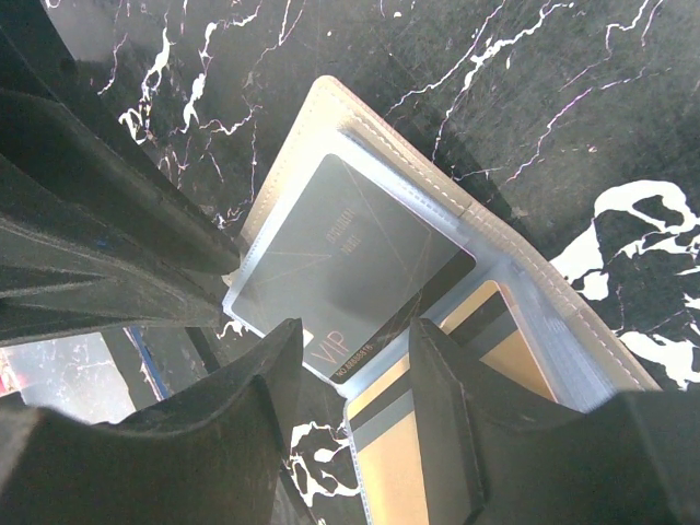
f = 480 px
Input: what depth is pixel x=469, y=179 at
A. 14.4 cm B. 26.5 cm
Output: A. 14.4 cm
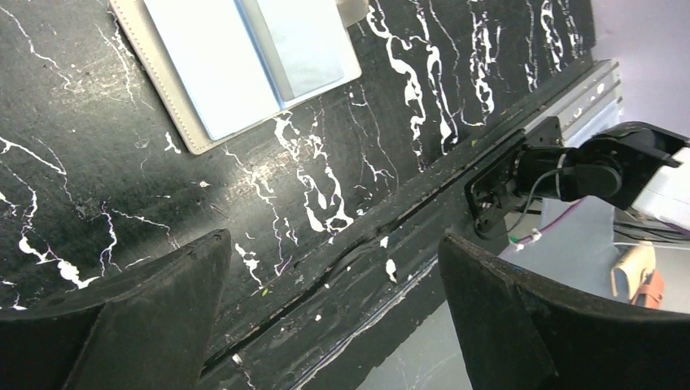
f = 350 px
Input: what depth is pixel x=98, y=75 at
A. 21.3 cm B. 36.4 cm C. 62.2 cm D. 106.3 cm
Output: A. 21.3 cm
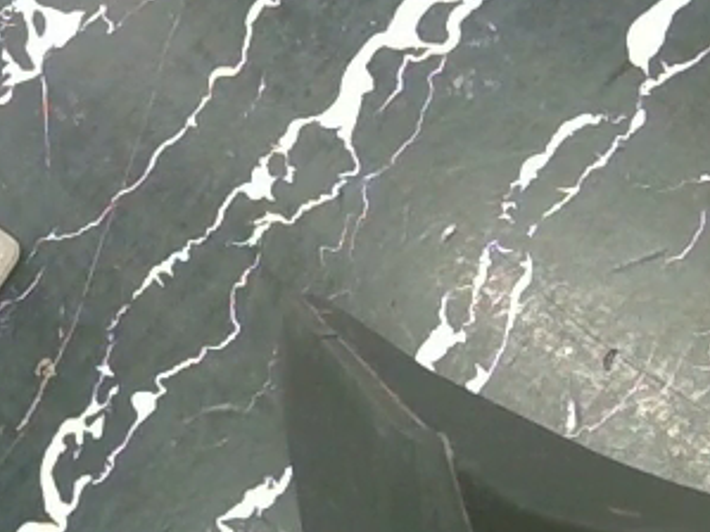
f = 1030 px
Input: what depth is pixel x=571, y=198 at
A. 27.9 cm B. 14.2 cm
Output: A. 27.9 cm
